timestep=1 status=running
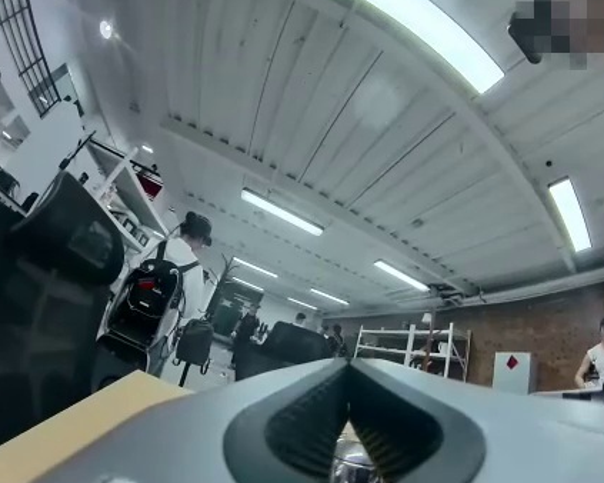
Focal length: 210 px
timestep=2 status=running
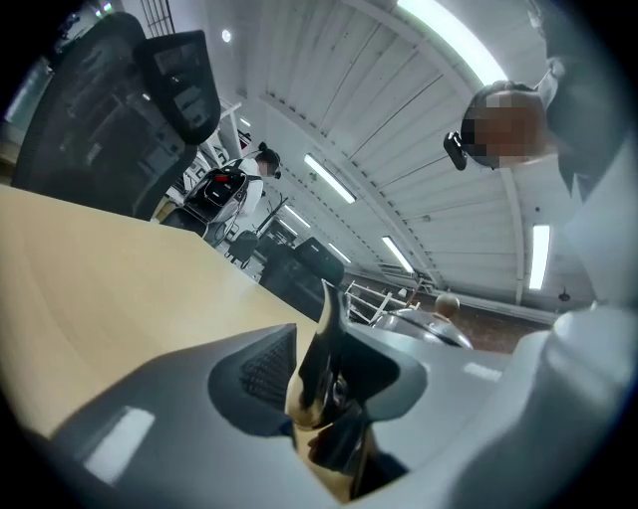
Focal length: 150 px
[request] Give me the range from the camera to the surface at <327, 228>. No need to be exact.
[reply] 363 cm
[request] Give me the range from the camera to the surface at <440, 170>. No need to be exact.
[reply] 105 cm
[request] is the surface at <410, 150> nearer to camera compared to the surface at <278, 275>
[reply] no
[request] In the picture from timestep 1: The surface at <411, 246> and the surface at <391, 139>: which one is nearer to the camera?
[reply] the surface at <391, 139>
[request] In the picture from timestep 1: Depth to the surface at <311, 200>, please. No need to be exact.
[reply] 204 cm
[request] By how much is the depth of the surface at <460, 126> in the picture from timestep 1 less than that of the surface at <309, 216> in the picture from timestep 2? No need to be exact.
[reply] 264 cm
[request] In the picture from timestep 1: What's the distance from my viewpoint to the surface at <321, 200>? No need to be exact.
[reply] 207 cm
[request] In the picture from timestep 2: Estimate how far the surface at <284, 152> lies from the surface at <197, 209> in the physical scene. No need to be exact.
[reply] 239 cm
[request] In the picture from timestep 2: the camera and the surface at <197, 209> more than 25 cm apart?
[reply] yes
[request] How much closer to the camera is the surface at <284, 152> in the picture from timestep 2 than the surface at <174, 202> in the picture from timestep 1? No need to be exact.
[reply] 72 cm
